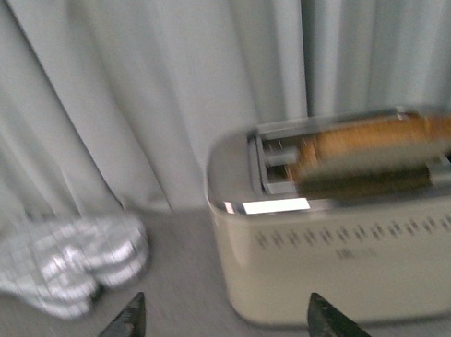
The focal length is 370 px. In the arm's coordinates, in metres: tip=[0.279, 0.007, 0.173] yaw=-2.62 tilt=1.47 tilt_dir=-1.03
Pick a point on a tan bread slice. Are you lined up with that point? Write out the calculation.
Tan bread slice: at (373, 143)
Where the gripper would land, going straight down: below the image
Offset right in the image ≈ 0.108 m
Offset up in the image ≈ 0.166 m
Image right, in the arm's axes = (cos(yaw), sin(yaw)) = (cos(-2.62), sin(-2.62)) = (-0.867, -0.498)
Image up, in the arm's axes = (-sin(yaw), cos(yaw)) = (0.498, -0.867)
Move = offset right × image right + offset up × image up = 0.108 × (-0.867, -0.498) + 0.166 × (0.498, -0.867) = (-0.011, -0.198) m
New position = tip + move = (0.279, 0.007) + (-0.011, -0.198) = (0.268, -0.191) m
Distance to move = √((-0.011)² + (-0.198)²) = 0.198 m
Lined up (within 0.02 m)? 0.198 ≥ 0.02, so no
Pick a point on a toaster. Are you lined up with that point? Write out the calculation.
Toaster: at (346, 257)
Where the gripper would land, going straight down: below the image
Offset right in the image ≈ 0.092 m
Offset up in the image ≈ 0.168 m
Image right, in the arm's axes = (cos(yaw), sin(yaw)) = (cos(-2.62), sin(-2.62)) = (-0.867, -0.498)
Image up, in the arm's axes = (-sin(yaw), cos(yaw)) = (0.498, -0.867)
Move = offset right × image right + offset up × image up = 0.092 × (-0.867, -0.498) + 0.168 × (0.498, -0.867) = (0.004, -0.191) m
New position = tip + move = (0.279, 0.007) + (0.004, -0.191) = (0.283, -0.184) m
Distance to move = √(0.004² + (-0.191)²) = 0.191 m
Lined up (within 0.02 m)? 0.191 ≥ 0.02, so no
